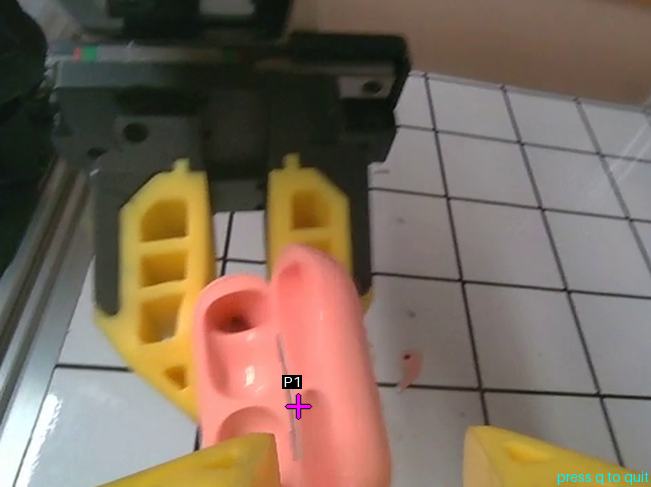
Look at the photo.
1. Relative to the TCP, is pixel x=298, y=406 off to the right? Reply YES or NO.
NO
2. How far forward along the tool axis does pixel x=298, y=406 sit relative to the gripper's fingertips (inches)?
0.7 inches
